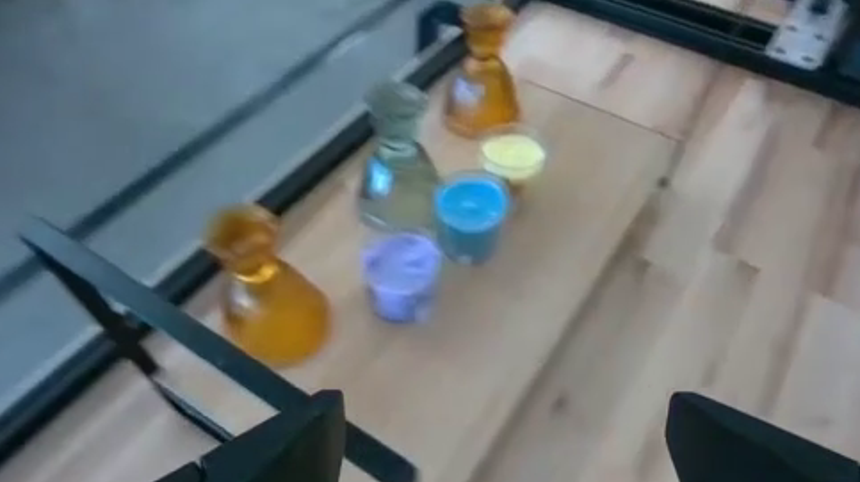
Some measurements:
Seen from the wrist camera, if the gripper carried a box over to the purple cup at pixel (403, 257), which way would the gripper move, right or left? left
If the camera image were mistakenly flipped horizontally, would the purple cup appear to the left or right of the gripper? right
